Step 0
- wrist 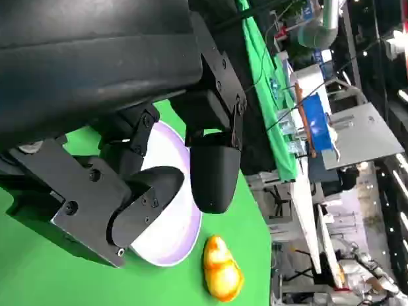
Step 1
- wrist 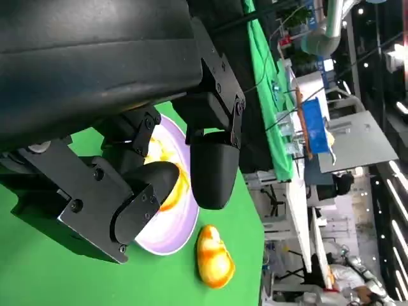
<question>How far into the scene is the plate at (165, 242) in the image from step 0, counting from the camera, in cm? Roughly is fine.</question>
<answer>36 cm</answer>
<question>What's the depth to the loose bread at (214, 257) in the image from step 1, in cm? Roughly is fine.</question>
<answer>41 cm</answer>
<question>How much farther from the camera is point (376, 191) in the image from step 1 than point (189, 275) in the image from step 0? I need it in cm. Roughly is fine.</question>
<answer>331 cm</answer>
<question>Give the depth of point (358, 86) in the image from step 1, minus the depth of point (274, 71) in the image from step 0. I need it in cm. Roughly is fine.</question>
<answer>316 cm</answer>
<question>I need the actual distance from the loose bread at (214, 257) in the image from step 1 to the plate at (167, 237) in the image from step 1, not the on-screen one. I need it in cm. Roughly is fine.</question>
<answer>10 cm</answer>
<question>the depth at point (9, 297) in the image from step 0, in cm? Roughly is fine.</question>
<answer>19 cm</answer>
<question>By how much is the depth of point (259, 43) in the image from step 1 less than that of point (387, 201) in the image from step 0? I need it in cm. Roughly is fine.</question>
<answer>264 cm</answer>
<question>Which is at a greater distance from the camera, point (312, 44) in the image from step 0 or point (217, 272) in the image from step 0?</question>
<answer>Point (312, 44) in the image from step 0</answer>
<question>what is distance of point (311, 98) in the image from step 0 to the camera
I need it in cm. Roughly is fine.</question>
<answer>106 cm</answer>
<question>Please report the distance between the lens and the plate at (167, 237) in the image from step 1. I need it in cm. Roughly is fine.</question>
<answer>36 cm</answer>
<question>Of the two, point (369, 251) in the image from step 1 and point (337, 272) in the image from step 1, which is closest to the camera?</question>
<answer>Point (337, 272) in the image from step 1</answer>
